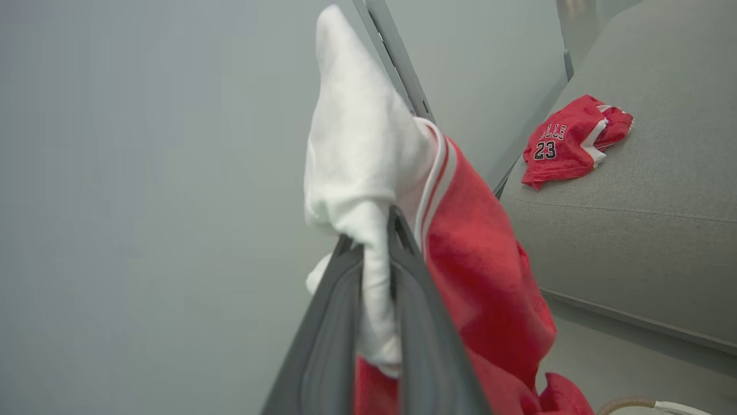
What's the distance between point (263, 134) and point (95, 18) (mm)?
about 241 mm
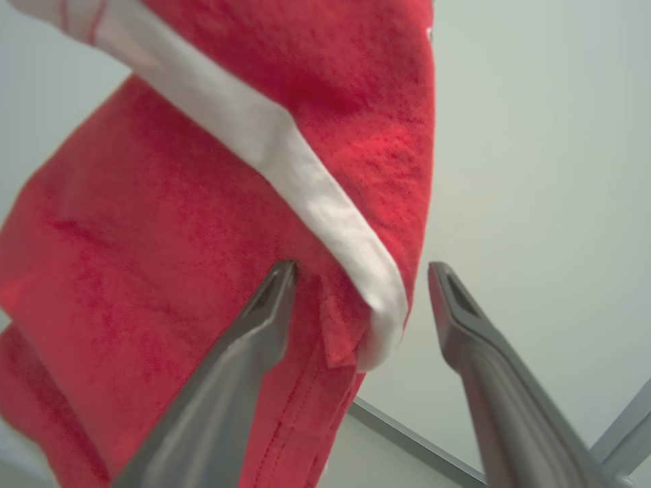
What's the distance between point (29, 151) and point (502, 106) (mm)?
about 805 mm
